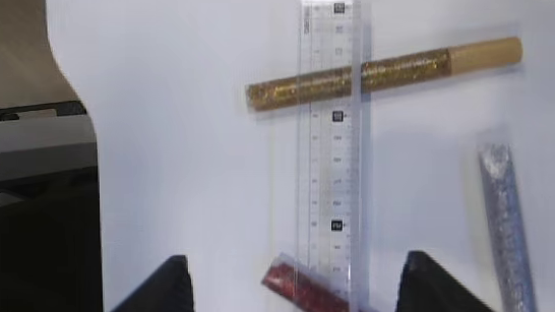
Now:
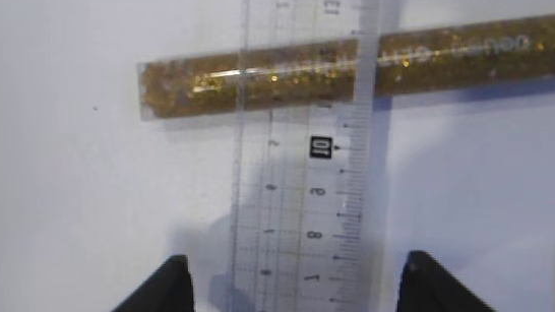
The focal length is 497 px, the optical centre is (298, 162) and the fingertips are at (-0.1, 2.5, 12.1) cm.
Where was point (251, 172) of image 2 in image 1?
[304, 136]
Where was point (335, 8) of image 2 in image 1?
[340, 52]
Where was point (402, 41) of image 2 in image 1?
[372, 64]
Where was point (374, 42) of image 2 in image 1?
[359, 67]
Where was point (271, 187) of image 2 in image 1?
[314, 143]
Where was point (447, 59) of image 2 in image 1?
[393, 71]
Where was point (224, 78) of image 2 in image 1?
[289, 89]
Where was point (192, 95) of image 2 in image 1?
[274, 98]
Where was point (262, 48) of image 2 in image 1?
[307, 73]
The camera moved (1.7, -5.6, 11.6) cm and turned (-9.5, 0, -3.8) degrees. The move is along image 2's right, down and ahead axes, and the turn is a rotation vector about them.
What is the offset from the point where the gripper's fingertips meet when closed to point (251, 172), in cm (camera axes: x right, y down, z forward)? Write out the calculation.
Same point in image 1: (304, 136)
Lens distortion: small
Corrected for the turn = (304, 136) rotated by (9.5, 0, 3.8) degrees = (309, 52)
Disparity in y = 52 - 172 = -120 px
Pixels from centre = 52 - 162 = -110 px
Depth = (focal length * move down - pixels from centre * move ahead) / disparity = (497 * (-5.6) - (-110) * 11.6) / (-120) = (-2783.2 - (-1276)) / (-120) = -1507.2 / (-120) = 12.6 cm
Right of the camera = (x - centre x) * depth / focal length = (251 - 298) * 12.6 / 497 = -1.2 cm
Down from the camera = (y - centre y) * depth / focal length = (172 - 162) * 12.6 / 497 = 0.3 cm
Offset = (right, down, depth) - fingertips = (-1.2, 0.3, 12.6) - (-0.1, 2.5, 12.1) = (-1.1, -2.2, 0.5) cm
Is that point where the fingertips would close? no
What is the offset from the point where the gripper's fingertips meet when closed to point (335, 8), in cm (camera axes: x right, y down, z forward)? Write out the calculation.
Same point in image 1: (340, 52)
Lens distortion: small
Corrected for the turn = (340, 52) rotated by (9.5, 0, 3.8) degrees = (353, -35)
Disparity in y = -35 - 8 = -43 px
Pixels from centre = -35 - 162 = -197 px
Depth = (focal length * move down - pixels from centre * move ahead) / disparity = (497 * (-5.6) - (-197) * 11.6) / (-43) = (-2783.2 - (-2285.2)) / (-43) = -498 / (-43) = 11.6 cm
Right of the camera = (x - centre x) * depth / focal length = (335 - 298) * 11.6 / 497 = 0.9 cm
Down from the camera = (y - centre y) * depth / focal length = (8 - 162) * 11.6 / 497 = -3.6 cm
Offset = (right, down, depth) - fingertips = (0.9, -3.6, 11.6) - (-0.1, 2.5, 12.1) = (1.0, -6.1, -0.5) cm
Is that point where the fingertips would close? no
